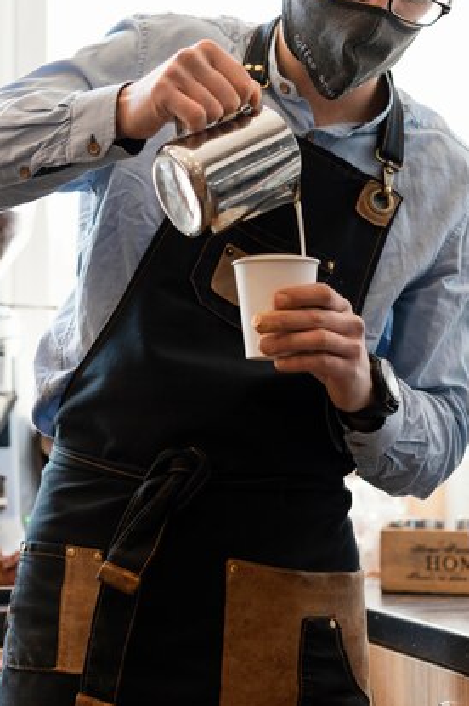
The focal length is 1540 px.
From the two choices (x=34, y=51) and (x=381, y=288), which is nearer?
(x=381, y=288)

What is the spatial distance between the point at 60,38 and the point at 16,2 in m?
0.11

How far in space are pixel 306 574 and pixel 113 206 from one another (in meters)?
0.38

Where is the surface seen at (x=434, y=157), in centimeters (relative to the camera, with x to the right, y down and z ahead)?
(20, -20, 155)

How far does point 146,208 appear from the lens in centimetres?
143

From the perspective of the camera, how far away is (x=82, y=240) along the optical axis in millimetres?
1474

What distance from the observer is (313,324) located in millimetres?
1245

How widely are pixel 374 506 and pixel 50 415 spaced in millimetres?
1374

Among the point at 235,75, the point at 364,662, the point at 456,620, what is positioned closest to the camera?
the point at 235,75

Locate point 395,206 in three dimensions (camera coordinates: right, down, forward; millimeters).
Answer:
(156, -142, 1498)

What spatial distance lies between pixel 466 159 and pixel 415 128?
2.5 inches

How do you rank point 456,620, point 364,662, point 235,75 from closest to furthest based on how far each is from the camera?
point 235,75 → point 364,662 → point 456,620

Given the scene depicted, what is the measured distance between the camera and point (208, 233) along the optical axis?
1.42 m

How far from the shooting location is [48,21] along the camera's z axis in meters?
2.98

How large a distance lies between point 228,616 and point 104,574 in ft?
0.40

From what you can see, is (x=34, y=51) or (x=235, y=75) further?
(x=34, y=51)

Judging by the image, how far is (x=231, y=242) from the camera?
4.73 feet

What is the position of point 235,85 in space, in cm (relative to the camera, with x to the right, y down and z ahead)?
(0, -21, 122)

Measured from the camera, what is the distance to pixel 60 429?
4.73ft

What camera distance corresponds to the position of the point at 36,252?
295cm

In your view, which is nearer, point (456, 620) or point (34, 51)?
point (456, 620)

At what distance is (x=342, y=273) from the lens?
1.48m

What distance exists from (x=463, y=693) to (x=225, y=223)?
717mm
